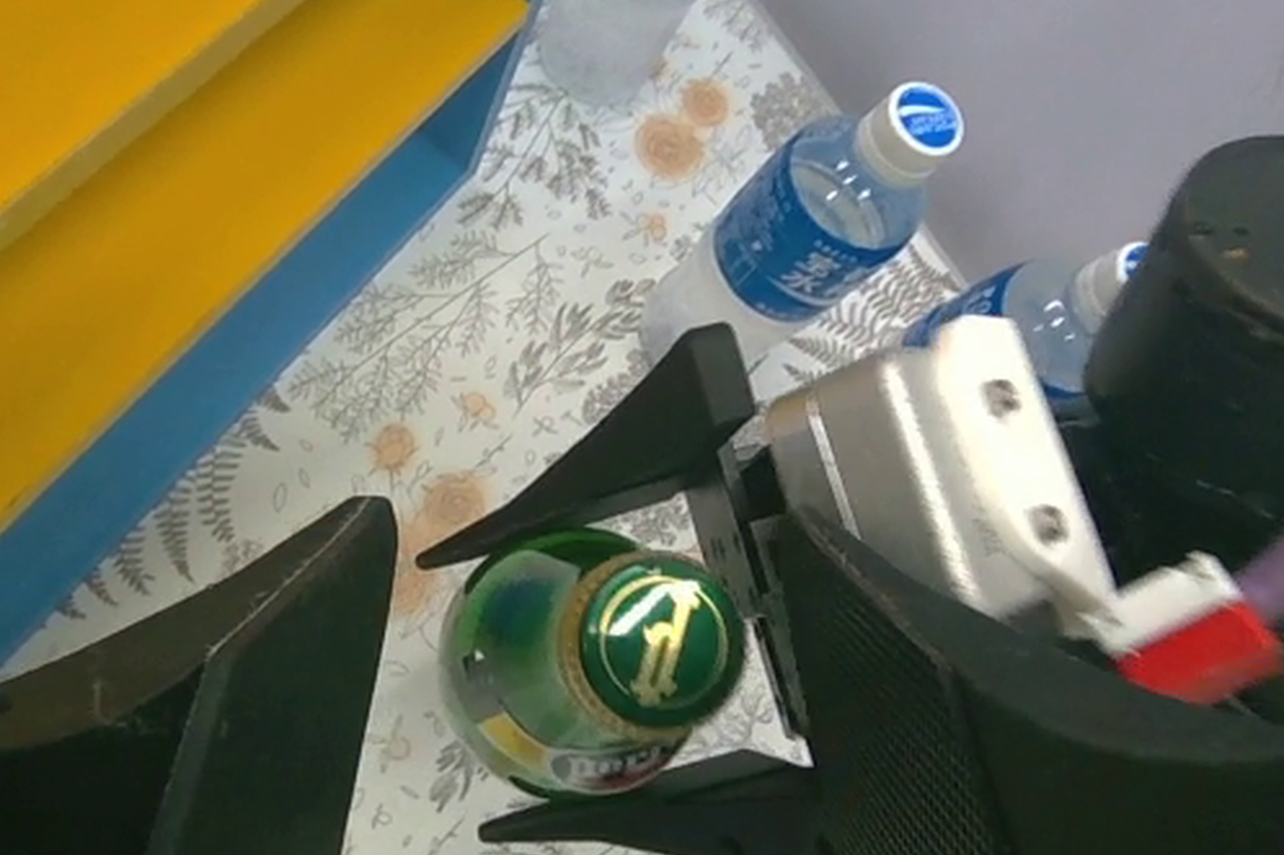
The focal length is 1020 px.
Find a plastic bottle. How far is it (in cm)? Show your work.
Pixel: (830, 207)
Edge pixels: (751, 178), (857, 284)
Size in pixels = √((857 - 751)² + (284 - 178)²) = 150 px
Real size ≈ 5.9 cm
Distance = focal length × real size / size in pixels = 1020 × 5.9 / 150 = 40.1 cm
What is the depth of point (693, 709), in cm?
14.8
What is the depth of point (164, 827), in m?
0.074
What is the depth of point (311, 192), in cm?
34.2
